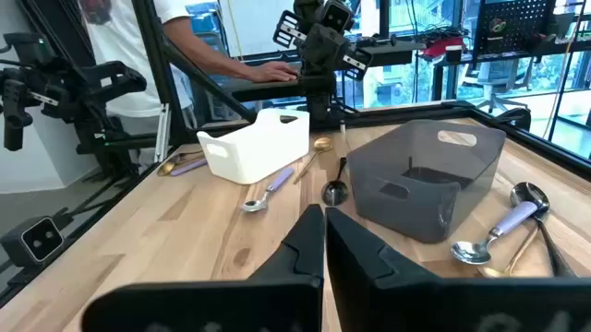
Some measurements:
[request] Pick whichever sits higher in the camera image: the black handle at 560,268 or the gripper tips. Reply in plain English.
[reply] The gripper tips are higher in the camera image.
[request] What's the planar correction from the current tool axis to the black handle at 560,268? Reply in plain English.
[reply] The alignment correction needed for the black handle at 560,268 in the tool frame is 9.4 in to the right and 5.4 in down.
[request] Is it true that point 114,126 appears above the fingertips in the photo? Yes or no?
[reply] Yes.
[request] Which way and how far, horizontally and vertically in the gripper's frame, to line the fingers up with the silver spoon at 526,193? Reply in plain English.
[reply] The alignment correction needed for the silver spoon at 526,193 in the gripper frame is 10.7 in to the right and 4.2 in down.
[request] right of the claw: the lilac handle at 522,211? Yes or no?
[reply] Yes
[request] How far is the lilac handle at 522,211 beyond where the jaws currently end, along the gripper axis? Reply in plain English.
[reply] The lilac handle at 522,211 is 8.4 in ahead.
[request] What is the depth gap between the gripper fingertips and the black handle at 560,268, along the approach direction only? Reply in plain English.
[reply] 5.4 in along the approach axis.
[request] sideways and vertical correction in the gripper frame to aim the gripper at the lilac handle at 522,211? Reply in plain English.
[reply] In gripper coordinates, pointing the fingers straight at the lilac handle at 522,211 calls for a shift of 9.8 in to the right and 4.7 in down.
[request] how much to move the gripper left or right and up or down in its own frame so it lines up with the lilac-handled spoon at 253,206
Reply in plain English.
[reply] The alignment correction needed for the lilac-handled spoon at 253,206 in the gripper's own frame is 3.2 in to the left and 6.1 in down.
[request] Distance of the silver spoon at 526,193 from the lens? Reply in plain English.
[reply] That's 14.6 in.
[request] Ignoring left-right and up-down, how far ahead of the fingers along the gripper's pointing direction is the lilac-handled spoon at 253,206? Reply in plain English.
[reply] The lilac-handled spoon at 253,206: 11.6 in.
